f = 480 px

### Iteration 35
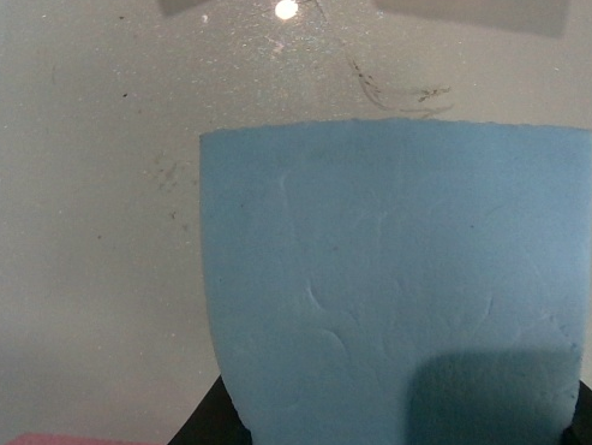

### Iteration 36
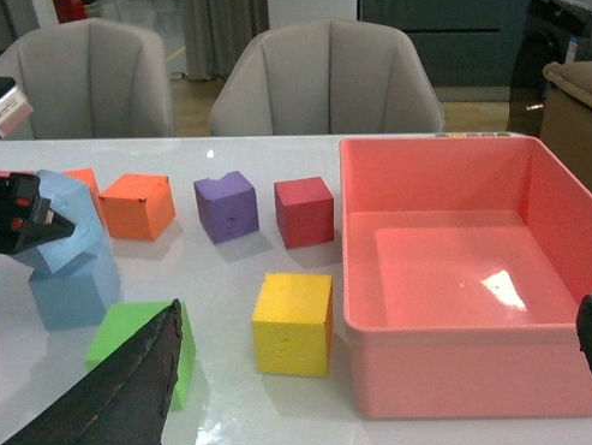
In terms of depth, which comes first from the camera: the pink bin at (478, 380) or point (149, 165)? The pink bin at (478, 380).
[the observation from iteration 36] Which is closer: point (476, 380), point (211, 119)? Point (476, 380).
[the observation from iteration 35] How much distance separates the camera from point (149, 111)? Around 6.6 inches.
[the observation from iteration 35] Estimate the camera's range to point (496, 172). Around 2.5 inches.
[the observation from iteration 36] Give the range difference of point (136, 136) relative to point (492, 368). Around 29.1 inches.
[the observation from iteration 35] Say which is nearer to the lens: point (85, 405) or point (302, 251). Point (302, 251).
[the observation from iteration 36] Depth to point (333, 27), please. Around 40.6 inches.
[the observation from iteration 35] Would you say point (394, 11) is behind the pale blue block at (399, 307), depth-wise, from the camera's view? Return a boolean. True
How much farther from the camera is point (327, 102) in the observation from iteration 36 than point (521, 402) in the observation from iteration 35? 38.6 inches.
